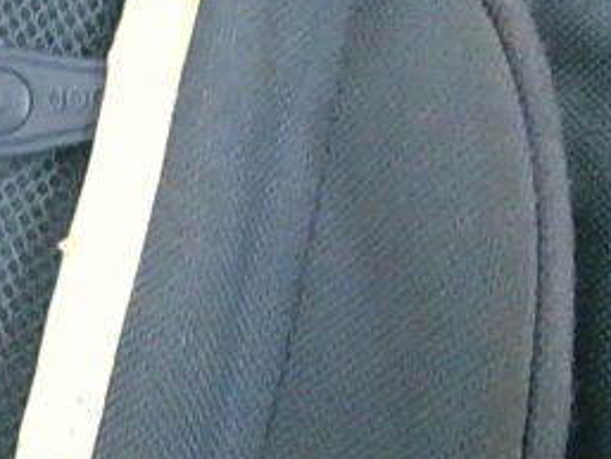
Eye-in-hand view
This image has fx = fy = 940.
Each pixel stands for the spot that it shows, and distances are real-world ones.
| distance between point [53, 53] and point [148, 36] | 1.2 cm. |
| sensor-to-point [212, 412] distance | 11.5 cm. |
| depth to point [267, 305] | 11.9 cm. |
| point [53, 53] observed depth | 11.3 cm. |
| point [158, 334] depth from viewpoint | 11.2 cm. |
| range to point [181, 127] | 11.3 cm. |
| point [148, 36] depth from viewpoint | 11.3 cm. |
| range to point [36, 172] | 11.4 cm. |
